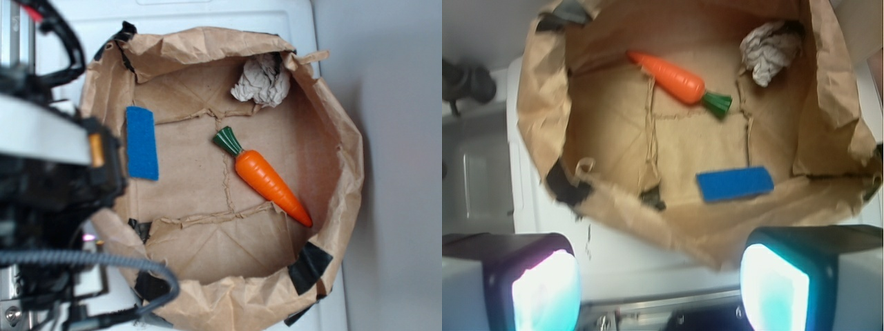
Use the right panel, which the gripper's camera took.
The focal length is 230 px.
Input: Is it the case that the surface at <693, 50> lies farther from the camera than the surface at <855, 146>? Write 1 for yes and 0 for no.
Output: 1
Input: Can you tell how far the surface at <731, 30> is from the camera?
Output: 246 millimeters
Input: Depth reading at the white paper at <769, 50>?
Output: 210 millimeters
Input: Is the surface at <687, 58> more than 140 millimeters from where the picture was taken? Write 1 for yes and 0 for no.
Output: 1
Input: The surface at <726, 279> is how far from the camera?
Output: 237 millimeters
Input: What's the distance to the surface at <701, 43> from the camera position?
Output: 256 millimeters
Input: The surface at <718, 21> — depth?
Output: 238 millimeters
